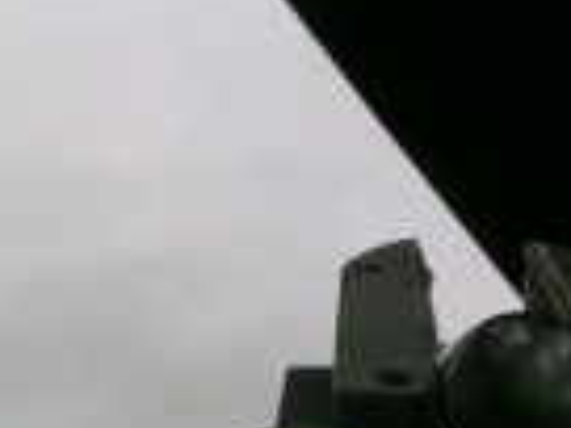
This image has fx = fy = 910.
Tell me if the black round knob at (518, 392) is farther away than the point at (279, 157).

No.

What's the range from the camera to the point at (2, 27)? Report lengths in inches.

14.3in.

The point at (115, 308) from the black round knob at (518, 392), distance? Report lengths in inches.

9.2in.

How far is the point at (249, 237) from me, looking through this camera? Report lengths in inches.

15.1in.

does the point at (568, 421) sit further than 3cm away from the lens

Yes.

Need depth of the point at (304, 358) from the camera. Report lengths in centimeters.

35.1cm.

